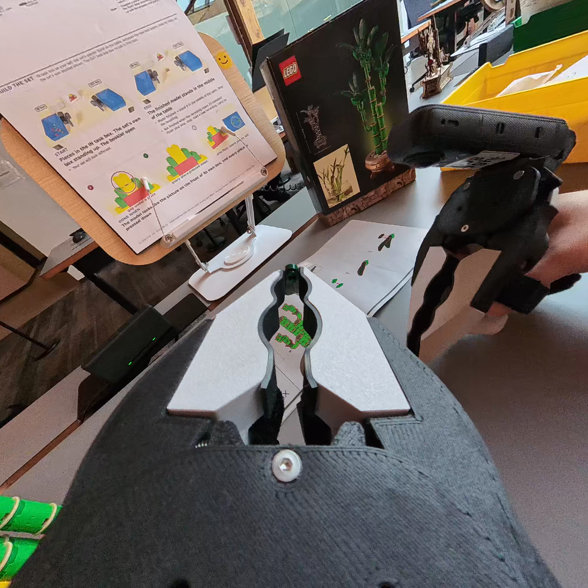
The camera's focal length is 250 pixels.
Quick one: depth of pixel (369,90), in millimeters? Around 377 mm.
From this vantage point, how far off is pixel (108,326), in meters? Around 2.306 m.
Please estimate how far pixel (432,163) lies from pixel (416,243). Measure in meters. Around 0.190 m.
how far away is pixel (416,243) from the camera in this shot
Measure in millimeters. Around 354 mm.
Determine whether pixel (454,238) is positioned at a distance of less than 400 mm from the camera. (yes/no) Yes.
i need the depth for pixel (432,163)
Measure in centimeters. Around 18.0 cm.
